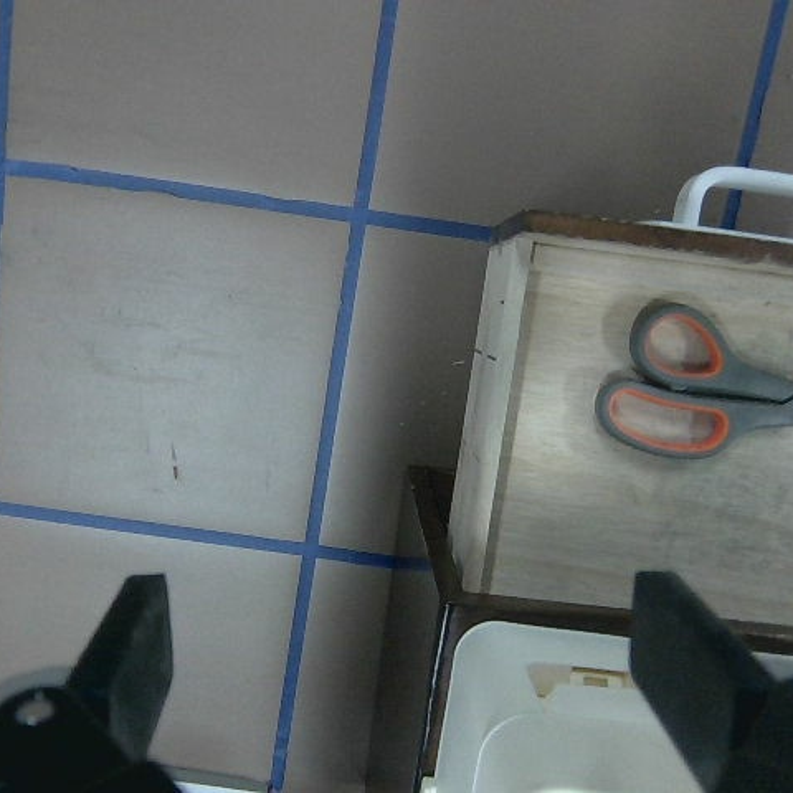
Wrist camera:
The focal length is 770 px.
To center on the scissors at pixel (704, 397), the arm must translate right.
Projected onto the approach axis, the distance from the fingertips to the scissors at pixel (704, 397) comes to 243 millimetres.
